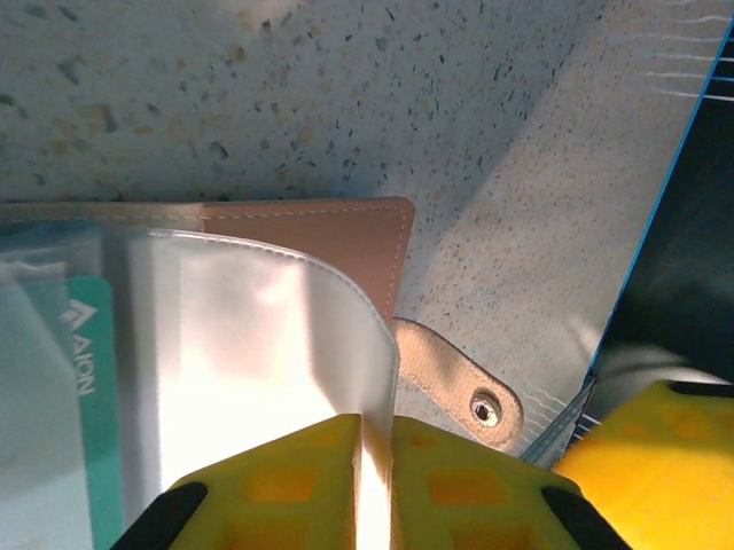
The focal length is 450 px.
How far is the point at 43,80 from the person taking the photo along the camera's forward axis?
2.71 inches

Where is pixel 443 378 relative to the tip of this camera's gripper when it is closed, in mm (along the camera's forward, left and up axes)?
(47, -23, 2)

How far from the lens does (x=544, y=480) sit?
0.064 metres

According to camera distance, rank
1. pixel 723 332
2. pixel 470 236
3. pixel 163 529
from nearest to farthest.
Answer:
1. pixel 163 529
2. pixel 470 236
3. pixel 723 332

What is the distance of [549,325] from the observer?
342mm

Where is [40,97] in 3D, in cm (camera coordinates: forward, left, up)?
(6.9, 5.1, 2.8)

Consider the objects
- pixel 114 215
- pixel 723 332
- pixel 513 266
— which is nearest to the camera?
pixel 114 215

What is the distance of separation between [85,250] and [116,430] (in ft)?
0.121

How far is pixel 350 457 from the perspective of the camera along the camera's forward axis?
0.072 metres

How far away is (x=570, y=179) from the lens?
10.01 inches

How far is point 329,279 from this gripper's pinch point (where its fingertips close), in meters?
0.036

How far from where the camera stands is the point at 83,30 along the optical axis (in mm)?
70

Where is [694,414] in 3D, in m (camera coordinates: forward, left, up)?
(0.108, -0.080, -0.034)

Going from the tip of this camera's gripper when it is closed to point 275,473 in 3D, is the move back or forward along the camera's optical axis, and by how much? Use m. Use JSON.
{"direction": "back", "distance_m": 0.023}

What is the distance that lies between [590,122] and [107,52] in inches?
9.49

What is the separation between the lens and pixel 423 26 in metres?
0.124

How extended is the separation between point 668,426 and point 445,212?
9.7cm

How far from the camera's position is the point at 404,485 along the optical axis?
63mm

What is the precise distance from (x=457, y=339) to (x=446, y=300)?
0.108 ft

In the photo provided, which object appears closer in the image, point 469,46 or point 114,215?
point 114,215

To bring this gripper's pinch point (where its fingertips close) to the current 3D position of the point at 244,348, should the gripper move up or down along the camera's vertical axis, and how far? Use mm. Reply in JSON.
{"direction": "up", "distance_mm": 17}

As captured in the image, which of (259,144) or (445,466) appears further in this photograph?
(259,144)

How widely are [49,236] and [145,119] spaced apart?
0.027m

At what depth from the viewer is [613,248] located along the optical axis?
0.402m

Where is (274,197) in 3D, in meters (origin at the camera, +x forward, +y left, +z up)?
(0.109, 0.023, 0.019)

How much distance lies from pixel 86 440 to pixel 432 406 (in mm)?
175

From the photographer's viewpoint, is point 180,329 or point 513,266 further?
point 513,266
